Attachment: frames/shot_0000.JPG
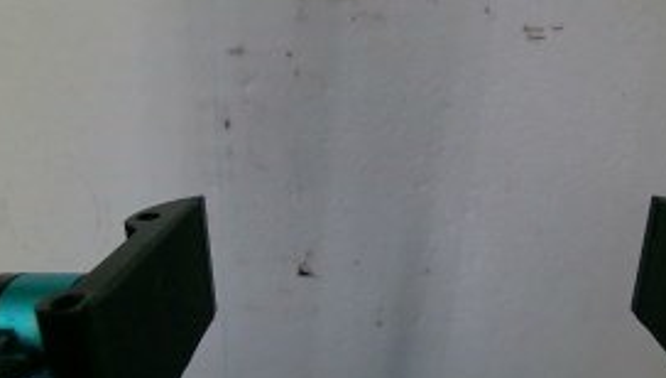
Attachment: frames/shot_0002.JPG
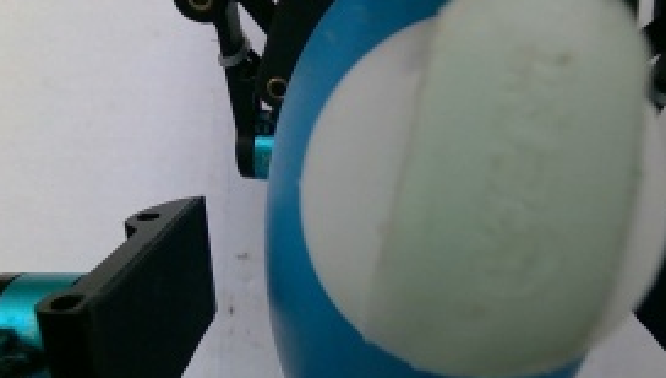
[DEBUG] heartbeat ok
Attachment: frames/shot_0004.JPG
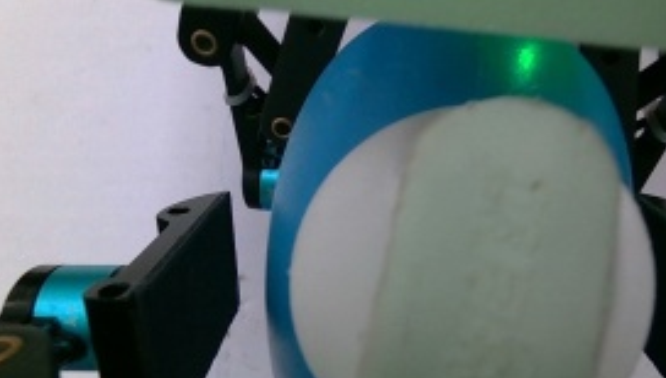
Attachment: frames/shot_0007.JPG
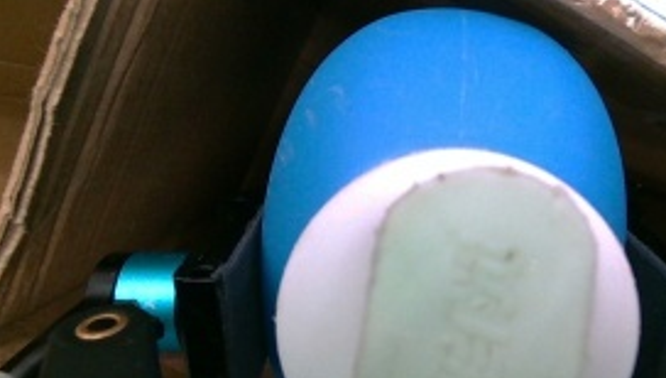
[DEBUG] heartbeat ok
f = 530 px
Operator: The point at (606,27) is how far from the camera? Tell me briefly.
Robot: The depth is 2.7 in.
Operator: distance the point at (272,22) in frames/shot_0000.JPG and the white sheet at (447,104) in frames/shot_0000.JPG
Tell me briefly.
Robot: Straight line: 3.2 in.
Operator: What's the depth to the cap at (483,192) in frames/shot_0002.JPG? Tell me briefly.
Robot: 2.6 in from the camera.
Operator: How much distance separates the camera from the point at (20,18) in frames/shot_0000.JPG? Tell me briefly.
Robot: Roughly 9.9 in.
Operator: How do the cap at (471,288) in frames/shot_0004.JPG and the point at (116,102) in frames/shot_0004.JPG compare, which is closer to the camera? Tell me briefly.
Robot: The cap at (471,288) in frames/shot_0004.JPG is closer to the camera.
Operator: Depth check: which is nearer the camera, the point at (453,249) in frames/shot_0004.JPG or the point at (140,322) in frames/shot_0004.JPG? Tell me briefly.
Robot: Looks like the point at (453,249) in frames/shot_0004.JPG.
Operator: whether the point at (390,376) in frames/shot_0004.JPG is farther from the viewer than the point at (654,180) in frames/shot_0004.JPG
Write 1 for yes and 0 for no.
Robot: 0
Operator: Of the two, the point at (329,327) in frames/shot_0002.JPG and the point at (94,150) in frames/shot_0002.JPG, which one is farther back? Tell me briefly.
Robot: The point at (94,150) in frames/shot_0002.JPG is further.
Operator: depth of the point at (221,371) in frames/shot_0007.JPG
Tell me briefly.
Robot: Around 3.1 in.
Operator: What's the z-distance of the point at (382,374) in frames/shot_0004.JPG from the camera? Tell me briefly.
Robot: The point at (382,374) in frames/shot_0004.JPG sits about 2.2 in away.
